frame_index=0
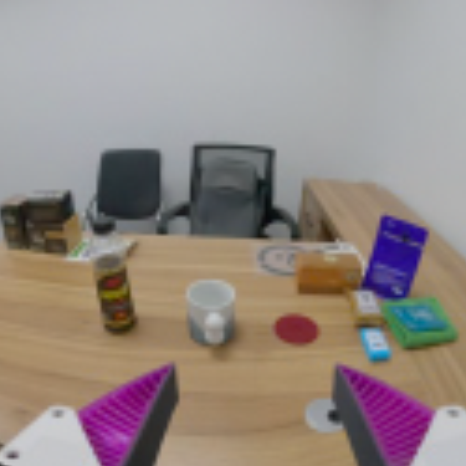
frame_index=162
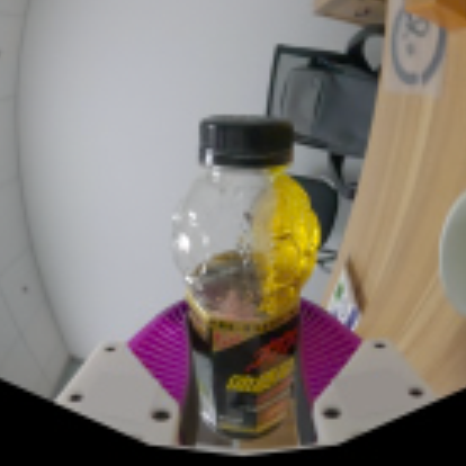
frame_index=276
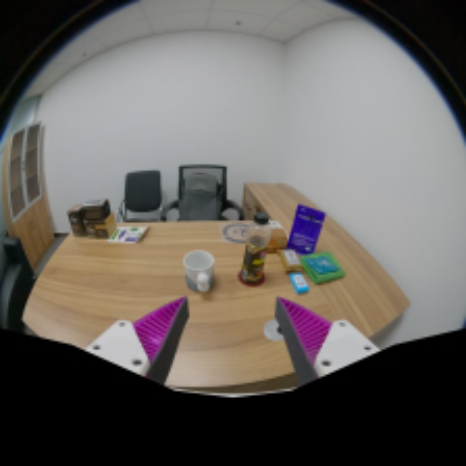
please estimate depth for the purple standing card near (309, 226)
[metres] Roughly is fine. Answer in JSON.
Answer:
{"value_m": 0.7}
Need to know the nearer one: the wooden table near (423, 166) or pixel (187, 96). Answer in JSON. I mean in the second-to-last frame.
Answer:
{"value": "wooden table near (423, 166)"}
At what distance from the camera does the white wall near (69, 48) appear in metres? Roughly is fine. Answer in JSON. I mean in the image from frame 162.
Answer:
{"value_m": 1.3}
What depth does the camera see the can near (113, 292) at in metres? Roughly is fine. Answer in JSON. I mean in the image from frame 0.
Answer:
{"value_m": 0.6}
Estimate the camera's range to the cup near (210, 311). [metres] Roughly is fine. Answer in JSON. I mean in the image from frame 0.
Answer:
{"value_m": 0.5}
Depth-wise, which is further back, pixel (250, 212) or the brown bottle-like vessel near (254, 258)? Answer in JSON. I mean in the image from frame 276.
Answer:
{"value": "pixel (250, 212)"}
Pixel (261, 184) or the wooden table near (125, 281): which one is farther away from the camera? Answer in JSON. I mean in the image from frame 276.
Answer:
{"value": "pixel (261, 184)"}
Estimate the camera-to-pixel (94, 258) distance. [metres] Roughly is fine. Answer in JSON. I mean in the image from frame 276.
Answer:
{"value_m": 0.6}
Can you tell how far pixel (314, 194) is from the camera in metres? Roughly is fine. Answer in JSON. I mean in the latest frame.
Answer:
{"value_m": 1.3}
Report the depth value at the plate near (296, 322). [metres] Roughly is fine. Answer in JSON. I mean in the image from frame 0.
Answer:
{"value_m": 0.7}
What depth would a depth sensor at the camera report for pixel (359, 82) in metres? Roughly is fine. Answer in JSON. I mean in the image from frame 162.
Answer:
{"value_m": 0.9}
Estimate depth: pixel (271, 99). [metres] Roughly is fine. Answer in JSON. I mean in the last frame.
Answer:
{"value_m": 1.5}
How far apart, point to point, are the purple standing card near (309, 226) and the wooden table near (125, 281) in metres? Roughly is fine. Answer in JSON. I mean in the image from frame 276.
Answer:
{"value_m": 0.7}
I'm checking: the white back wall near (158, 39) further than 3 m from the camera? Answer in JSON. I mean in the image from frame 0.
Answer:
{"value": false}
